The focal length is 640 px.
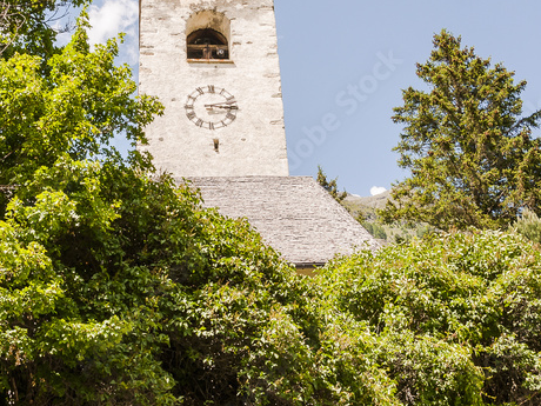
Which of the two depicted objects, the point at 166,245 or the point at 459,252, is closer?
the point at 166,245

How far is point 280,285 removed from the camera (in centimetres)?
837

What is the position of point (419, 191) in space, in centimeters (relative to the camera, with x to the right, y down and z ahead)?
(660, -59, 2967)

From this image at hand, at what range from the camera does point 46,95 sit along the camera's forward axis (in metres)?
6.53

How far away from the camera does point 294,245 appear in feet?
46.7

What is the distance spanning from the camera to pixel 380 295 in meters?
9.90

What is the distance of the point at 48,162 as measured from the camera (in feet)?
22.2

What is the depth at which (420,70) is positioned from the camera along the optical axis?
32384mm

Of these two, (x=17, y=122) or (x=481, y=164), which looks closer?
(x=17, y=122)

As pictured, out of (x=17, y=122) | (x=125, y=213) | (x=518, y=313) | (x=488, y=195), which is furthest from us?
(x=488, y=195)

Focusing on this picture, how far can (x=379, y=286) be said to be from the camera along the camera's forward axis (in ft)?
32.3

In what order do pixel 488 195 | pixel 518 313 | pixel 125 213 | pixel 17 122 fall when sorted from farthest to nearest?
1. pixel 488 195
2. pixel 518 313
3. pixel 125 213
4. pixel 17 122

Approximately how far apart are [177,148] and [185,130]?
678mm

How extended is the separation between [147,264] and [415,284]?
13.3 ft

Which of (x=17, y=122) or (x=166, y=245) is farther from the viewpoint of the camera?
(x=166, y=245)

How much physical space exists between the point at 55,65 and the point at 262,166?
1122 cm

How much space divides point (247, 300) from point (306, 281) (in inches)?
51.1

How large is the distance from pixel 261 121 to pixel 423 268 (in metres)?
10.1

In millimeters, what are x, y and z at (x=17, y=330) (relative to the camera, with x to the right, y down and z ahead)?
(-2225, 1114, 5503)

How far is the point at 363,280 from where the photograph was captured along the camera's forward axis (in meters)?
9.94

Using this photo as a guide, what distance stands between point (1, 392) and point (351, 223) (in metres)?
9.84

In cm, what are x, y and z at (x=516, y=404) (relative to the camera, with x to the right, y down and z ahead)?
(343, 280, 971)

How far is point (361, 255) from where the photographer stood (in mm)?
10434
